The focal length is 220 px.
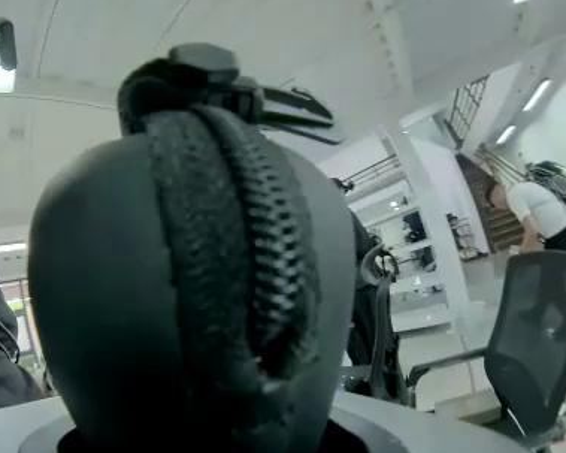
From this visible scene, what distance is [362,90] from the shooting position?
2.790m

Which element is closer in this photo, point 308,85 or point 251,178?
point 251,178

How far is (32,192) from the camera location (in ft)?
5.146

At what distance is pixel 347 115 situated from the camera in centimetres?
325.6

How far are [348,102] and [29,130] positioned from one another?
3483mm

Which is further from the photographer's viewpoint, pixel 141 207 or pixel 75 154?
pixel 75 154

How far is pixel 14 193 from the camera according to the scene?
1.395 meters

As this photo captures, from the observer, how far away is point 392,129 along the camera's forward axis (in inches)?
120.56

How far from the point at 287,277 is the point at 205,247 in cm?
2.2

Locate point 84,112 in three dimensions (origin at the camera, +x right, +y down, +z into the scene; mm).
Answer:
(-1520, -1054, 1348)

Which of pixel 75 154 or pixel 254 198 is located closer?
pixel 254 198

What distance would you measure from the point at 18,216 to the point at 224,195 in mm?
3531

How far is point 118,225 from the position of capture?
0.046 meters

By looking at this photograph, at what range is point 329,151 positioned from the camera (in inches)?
142.57

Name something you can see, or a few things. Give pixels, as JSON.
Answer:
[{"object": "black zipped case", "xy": [194, 329]}]

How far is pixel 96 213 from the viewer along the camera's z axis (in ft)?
0.149

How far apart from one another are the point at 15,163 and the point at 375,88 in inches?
161.65

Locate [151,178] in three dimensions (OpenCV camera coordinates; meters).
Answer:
(-0.033, -0.014, 0.053)
